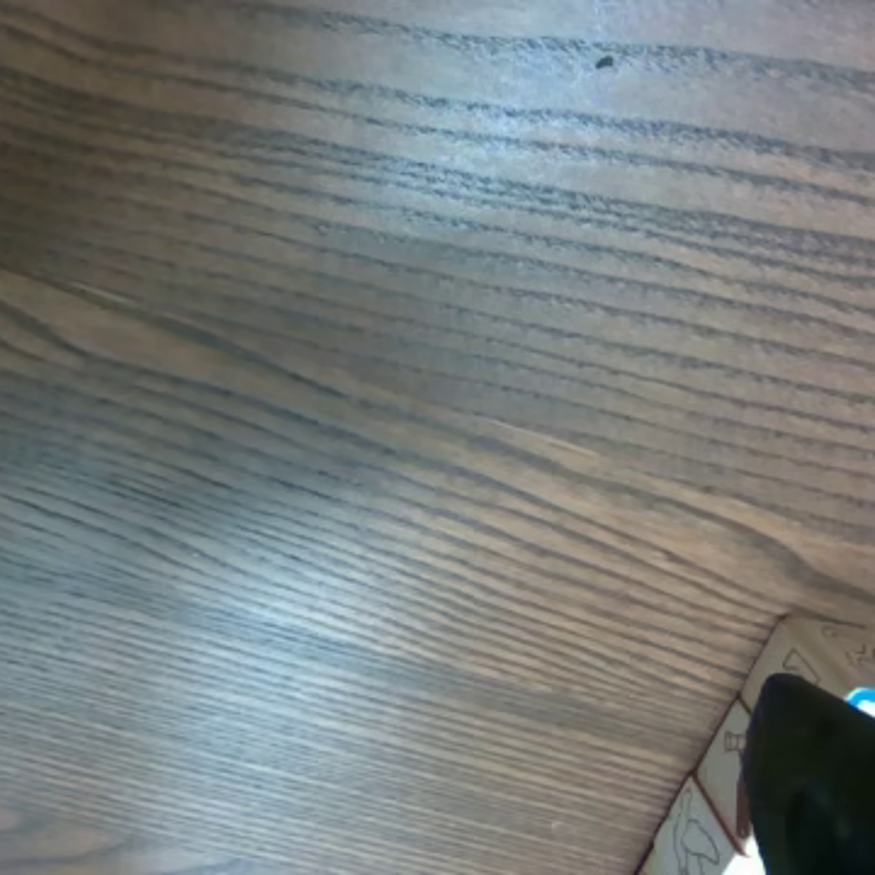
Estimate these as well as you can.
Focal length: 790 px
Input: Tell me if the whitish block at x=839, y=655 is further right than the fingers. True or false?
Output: true
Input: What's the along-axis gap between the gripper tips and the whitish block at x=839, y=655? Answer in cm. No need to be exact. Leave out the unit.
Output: 9
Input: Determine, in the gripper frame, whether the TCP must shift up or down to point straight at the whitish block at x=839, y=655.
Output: down
